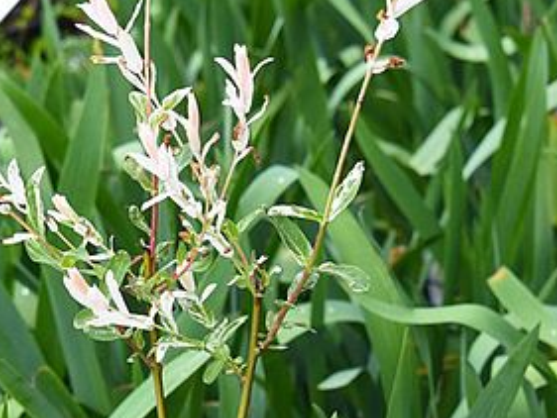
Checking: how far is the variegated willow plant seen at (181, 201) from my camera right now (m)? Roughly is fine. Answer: 1.3 m
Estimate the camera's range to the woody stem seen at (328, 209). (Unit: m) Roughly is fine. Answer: 1.3 m
